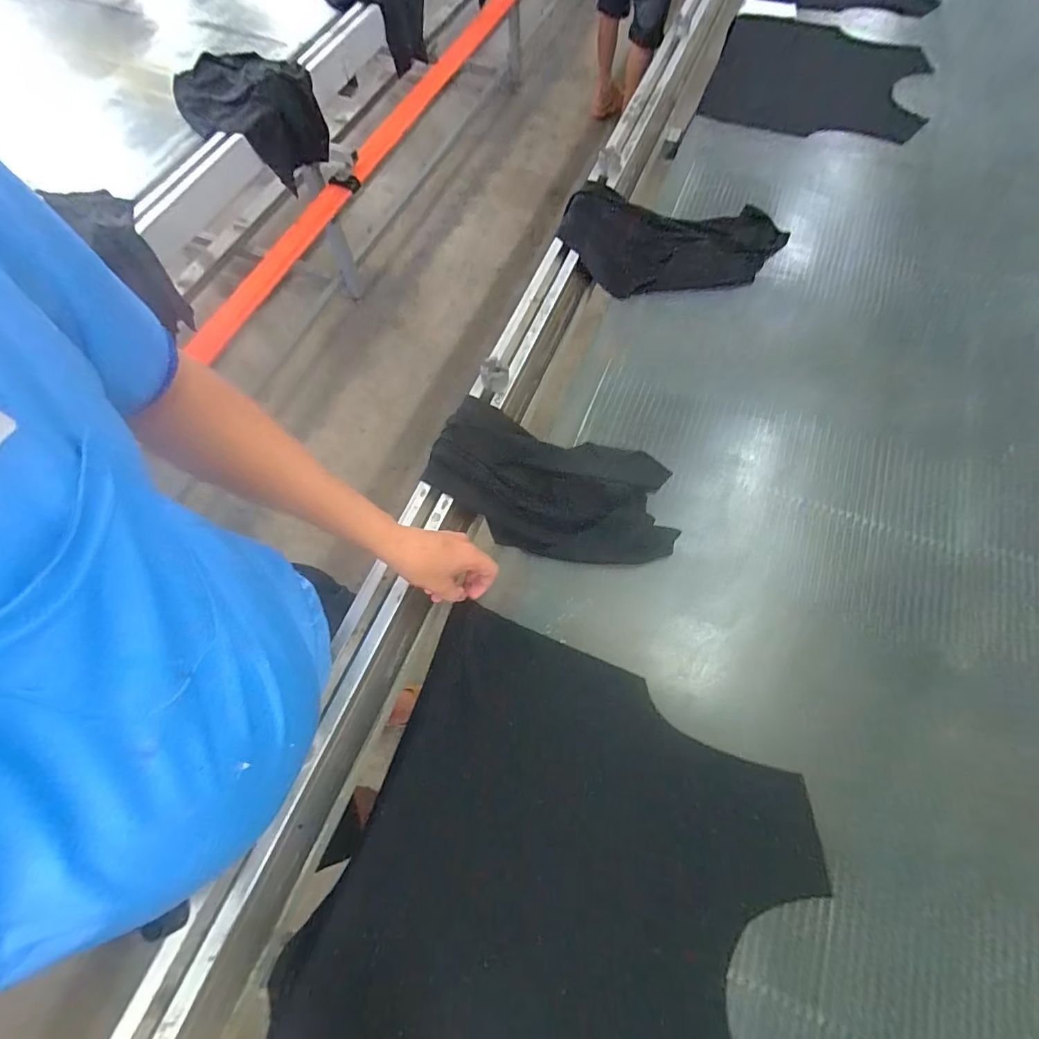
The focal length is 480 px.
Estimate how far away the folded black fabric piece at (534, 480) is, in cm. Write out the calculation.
Endpoints: (429, 454), (680, 534)
True size ≈ 33.9 cm
Apparent size = √((680 - 429)² + (534 - 454)²) = 263 px
Depth = focal length × true size / apparent size = 480 × 33.9 / 263 = 61.9 cm
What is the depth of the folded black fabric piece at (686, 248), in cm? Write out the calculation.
Endpoints: (564, 210), (786, 245)
True size ≈ 37.2 cm
Apparent size = √((786 - 564)² + (245 - 210)²) = 225 px
Depth = focal length × true size / apparent size = 480 × 37.2 / 225 = 79.4 cm
